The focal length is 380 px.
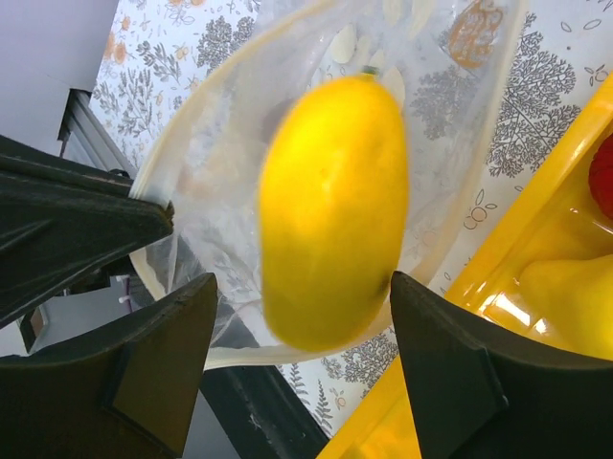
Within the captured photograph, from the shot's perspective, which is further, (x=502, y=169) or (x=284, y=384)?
(x=284, y=384)

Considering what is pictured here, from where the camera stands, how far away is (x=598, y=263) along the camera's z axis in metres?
0.17

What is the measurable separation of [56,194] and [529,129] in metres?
0.25

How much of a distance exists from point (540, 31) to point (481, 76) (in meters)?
0.04

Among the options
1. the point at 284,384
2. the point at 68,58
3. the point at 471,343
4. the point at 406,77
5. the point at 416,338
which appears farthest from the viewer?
the point at 68,58

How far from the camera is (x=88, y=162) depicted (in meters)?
0.57

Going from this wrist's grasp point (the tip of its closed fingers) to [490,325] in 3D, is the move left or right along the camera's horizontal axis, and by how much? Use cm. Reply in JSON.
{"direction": "right", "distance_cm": 4.7}

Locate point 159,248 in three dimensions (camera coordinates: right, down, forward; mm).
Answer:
(-59, 6, 150)

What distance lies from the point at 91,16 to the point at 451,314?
63.9 centimetres

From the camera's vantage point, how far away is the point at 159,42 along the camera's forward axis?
0.45 m

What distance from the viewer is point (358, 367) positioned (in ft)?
1.02

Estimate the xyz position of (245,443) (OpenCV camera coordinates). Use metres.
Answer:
(-0.065, 0.224, 0.398)

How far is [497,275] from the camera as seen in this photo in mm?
237

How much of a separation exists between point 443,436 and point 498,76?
0.22m

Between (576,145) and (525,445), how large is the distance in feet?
0.49

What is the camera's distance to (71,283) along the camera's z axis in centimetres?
13.1

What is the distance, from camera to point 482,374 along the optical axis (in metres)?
0.07

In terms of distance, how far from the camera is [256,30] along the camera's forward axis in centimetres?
35.5

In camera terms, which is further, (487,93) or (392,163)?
(487,93)

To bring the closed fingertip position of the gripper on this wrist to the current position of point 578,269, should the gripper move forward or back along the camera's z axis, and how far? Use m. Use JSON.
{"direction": "forward", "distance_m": 0.029}

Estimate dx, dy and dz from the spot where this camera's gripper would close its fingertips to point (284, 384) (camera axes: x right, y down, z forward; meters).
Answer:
(-0.020, 0.126, 0.211)

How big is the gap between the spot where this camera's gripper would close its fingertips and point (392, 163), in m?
0.06

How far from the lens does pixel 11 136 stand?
0.58 m

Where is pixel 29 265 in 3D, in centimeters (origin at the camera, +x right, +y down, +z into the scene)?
(-9.3, 1.1, 12.5)

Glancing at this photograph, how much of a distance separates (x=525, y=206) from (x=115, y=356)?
17.9cm

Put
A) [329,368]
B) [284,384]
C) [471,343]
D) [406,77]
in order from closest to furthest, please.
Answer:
1. [471,343]
2. [406,77]
3. [329,368]
4. [284,384]
